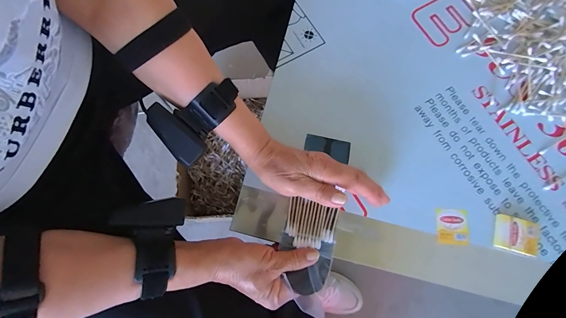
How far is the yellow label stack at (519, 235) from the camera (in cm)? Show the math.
Edge pixels: (494, 229), (538, 241)
Physical size ~ 5.7 cm
Size in the image = sqrt((538 - 494)**2 + (241 - 229)**2) = 46 px
Focal length ~ 290 px
Distance = focal length * physical size / size in the image = 290 * 5.7 / 46 = 35.9 cm
